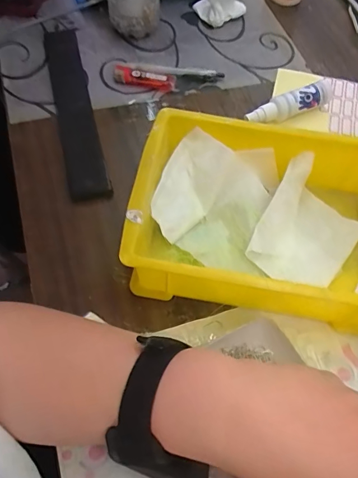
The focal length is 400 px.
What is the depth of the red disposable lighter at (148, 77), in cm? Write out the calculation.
Edges: (113, 72), (174, 86)
Real span ≈ 8.0 cm
Span in the image = √((174 − 113)² + (86 − 72)²) = 63 px
Distance from the camera = focal length × real span ÷ span in the image = 400 × 8.0 ÷ 63 = 50.8 cm
